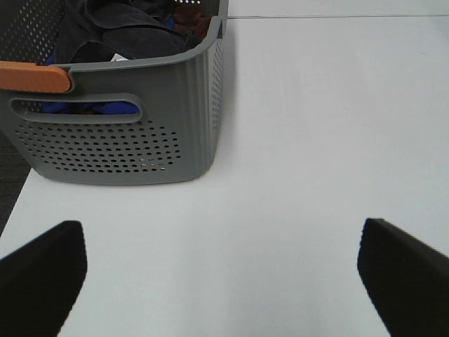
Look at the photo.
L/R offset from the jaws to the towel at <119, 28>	13.8 cm to the left
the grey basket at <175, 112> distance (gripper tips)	23.0 cm
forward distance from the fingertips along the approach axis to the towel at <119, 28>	41.6 cm
